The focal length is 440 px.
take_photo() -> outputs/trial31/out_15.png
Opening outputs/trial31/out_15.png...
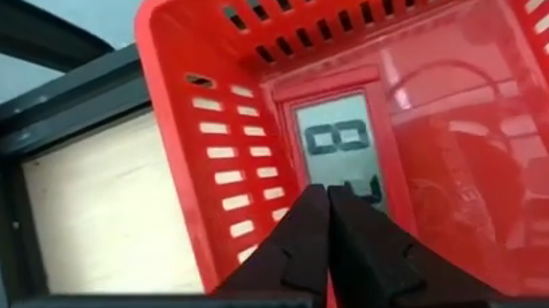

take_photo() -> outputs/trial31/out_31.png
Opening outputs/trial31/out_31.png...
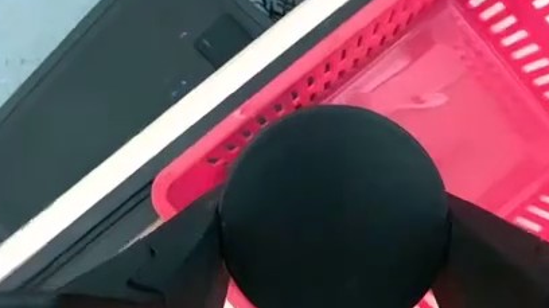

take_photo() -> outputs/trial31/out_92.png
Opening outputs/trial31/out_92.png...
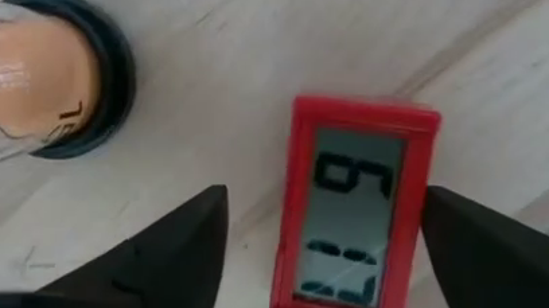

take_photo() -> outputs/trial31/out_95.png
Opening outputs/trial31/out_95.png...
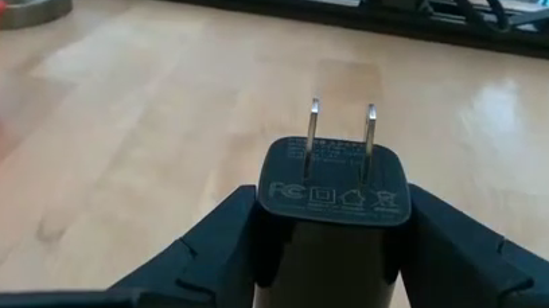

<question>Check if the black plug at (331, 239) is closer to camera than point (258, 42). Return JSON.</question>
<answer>{"estimate": true}</answer>
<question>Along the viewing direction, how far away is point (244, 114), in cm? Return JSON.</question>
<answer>{"estimate_cm": 25.3}</answer>
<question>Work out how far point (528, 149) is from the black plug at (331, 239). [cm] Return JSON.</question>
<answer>{"estimate_cm": 22.3}</answer>
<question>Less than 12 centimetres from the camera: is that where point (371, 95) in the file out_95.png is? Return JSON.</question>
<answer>{"estimate": false}</answer>
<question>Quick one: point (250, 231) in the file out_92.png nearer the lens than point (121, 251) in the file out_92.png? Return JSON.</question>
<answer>{"estimate": false}</answer>
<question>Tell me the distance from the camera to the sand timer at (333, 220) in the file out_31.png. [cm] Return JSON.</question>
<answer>{"estimate_cm": 8.7}</answer>
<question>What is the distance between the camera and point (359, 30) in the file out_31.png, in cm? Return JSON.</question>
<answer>{"estimate_cm": 13.5}</answer>
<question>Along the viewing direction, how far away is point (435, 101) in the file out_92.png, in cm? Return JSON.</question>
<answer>{"estimate_cm": 11.0}</answer>
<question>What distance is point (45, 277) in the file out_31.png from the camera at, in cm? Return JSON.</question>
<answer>{"estimate_cm": 17.7}</answer>
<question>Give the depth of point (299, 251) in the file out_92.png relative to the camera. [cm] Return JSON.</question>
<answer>{"estimate_cm": 10.6}</answer>
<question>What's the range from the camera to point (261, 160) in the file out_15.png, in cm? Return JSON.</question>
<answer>{"estimate_cm": 13.4}</answer>
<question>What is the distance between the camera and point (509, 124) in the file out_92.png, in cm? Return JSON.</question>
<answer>{"estimate_cm": 11.0}</answer>
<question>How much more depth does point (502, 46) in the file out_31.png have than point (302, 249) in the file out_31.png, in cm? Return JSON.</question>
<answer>{"estimate_cm": 8.8}</answer>
